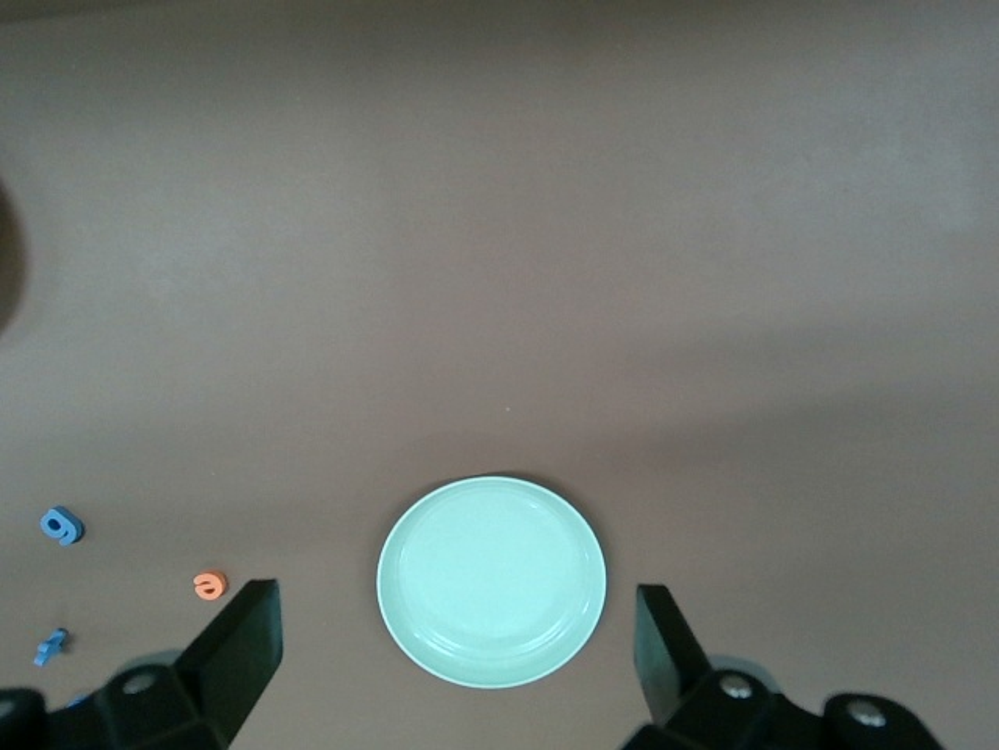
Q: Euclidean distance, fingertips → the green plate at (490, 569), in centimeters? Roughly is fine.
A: 40
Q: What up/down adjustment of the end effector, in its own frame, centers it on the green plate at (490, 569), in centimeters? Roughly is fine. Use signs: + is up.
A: -16
